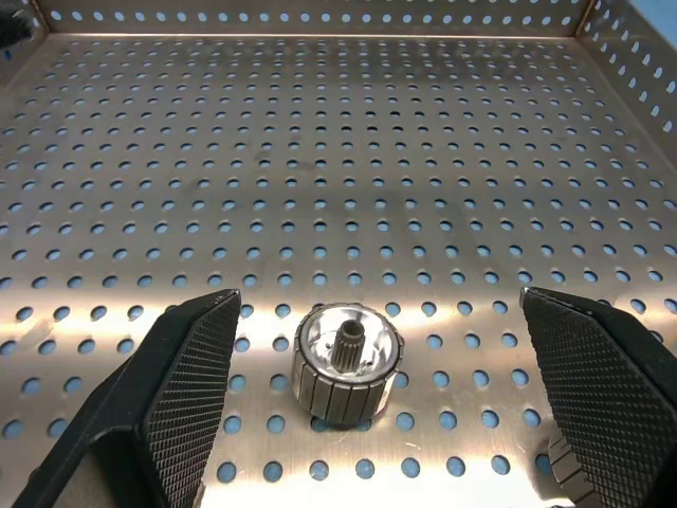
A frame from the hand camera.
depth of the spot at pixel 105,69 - 30.4 cm.
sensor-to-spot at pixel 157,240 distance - 21.0 cm.
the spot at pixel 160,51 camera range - 32.1 cm.
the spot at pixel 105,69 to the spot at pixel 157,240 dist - 17.9 cm.
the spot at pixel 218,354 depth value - 8.7 cm.
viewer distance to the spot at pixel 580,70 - 32.7 cm.
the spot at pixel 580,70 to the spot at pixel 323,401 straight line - 33.7 cm.
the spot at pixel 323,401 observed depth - 14.1 cm.
